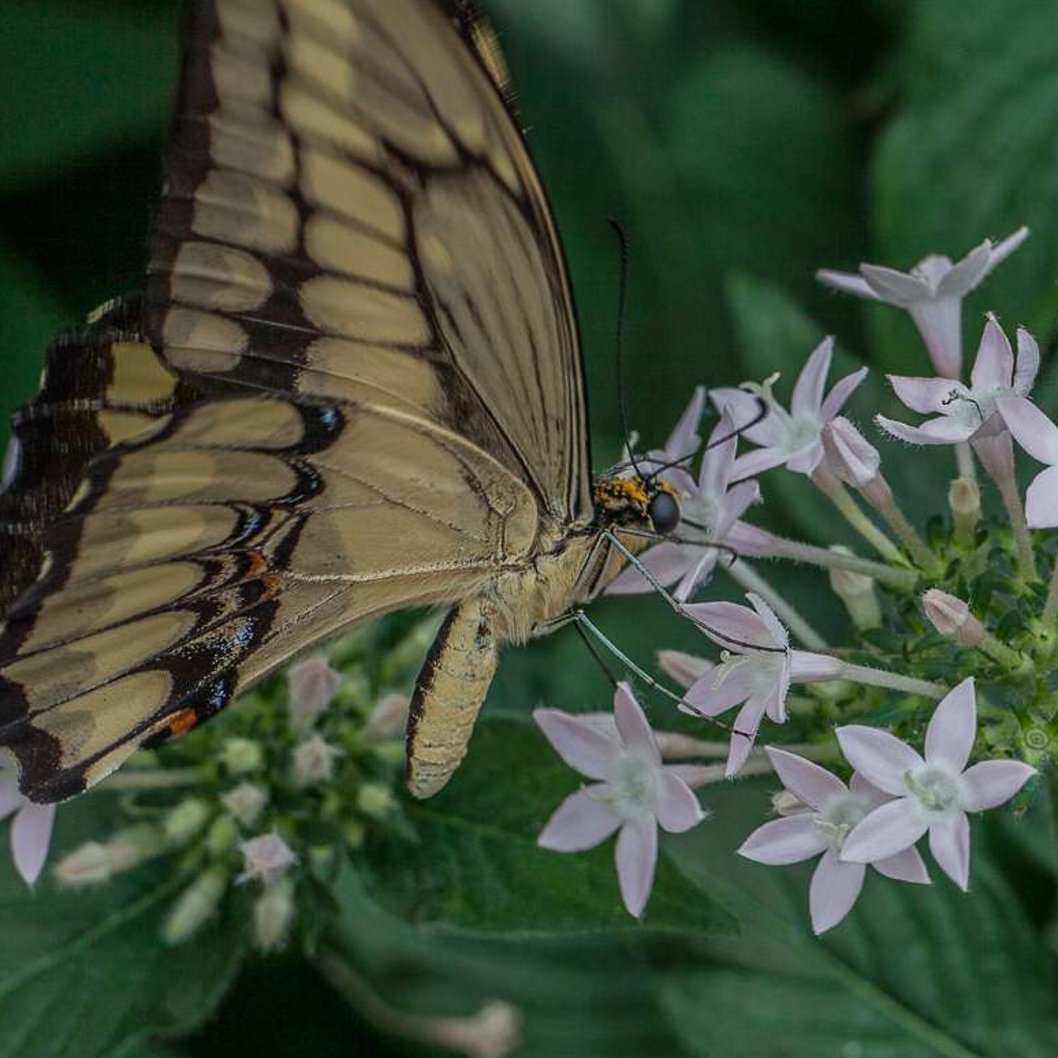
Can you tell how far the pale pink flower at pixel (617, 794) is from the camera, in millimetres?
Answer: The depth is 193 mm.
